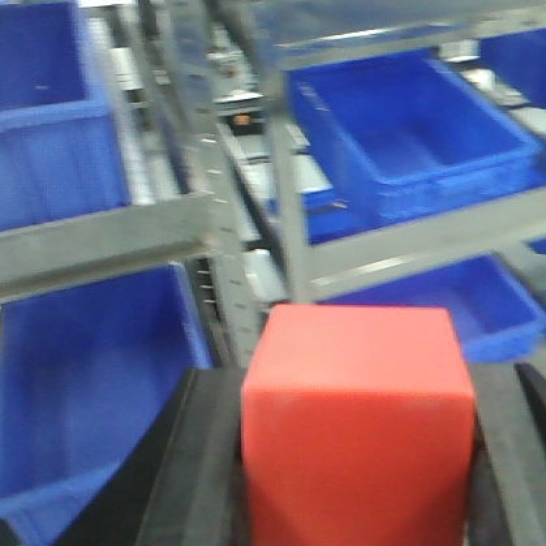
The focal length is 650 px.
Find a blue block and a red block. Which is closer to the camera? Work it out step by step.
Blue block: at (95, 355), depth ≈ 139.5 cm
Red block: at (359, 413), depth ≈ 8.7 cm
Compare the depths: 8.7 < 139.5
Closer: red block
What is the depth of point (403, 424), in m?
0.09
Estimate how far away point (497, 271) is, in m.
1.46
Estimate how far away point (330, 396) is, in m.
0.09
